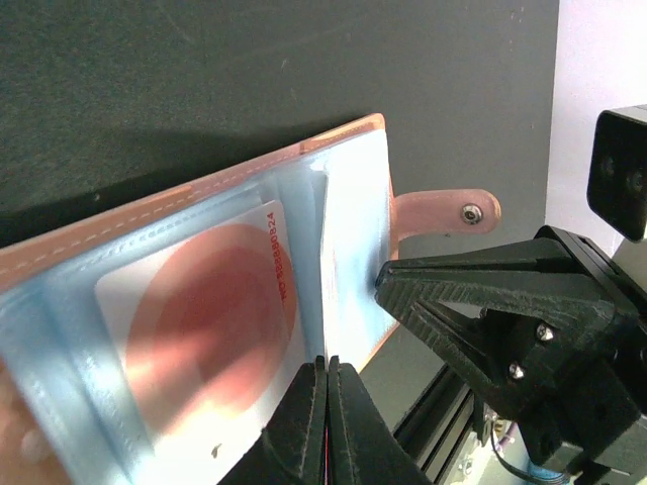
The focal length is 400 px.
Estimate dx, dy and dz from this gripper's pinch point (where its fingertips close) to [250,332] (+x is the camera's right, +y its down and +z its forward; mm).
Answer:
(-21, -9, 13)

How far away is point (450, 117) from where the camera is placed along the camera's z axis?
241mm

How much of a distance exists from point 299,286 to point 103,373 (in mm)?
63

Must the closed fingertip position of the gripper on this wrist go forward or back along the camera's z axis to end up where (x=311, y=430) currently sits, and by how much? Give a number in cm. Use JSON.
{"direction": "back", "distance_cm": 3.4}

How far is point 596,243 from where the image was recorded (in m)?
0.610

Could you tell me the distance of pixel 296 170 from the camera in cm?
12.2

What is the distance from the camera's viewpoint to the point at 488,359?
0.564 feet

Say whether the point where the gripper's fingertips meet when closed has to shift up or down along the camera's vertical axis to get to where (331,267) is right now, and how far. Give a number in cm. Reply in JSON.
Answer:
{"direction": "up", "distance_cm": 2.5}

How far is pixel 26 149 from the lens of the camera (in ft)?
0.240

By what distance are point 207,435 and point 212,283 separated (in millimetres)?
38

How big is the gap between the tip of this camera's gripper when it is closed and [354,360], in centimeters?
7.2

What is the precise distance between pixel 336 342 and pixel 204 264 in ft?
0.232

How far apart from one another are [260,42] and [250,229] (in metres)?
0.056

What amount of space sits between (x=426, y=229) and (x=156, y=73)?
13.6 centimetres

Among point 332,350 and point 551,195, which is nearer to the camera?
point 332,350

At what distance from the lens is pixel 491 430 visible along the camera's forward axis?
0.371 meters

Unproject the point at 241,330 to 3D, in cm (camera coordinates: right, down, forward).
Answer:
(-2.2, 2.3, 10.6)

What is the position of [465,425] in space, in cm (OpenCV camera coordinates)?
(12.1, 15.5, 33.8)

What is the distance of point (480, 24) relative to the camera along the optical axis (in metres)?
0.271

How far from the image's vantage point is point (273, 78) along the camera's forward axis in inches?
4.80

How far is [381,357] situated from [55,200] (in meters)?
0.159

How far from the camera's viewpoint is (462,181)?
270 millimetres

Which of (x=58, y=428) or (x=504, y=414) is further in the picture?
(x=504, y=414)

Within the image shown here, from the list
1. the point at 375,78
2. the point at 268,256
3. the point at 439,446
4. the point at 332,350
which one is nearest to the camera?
the point at 268,256

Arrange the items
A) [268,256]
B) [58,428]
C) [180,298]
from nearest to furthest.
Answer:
[58,428] < [180,298] < [268,256]

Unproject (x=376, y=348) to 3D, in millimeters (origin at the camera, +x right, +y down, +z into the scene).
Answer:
(24, 48, 185)

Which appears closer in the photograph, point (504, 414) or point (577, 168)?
point (504, 414)
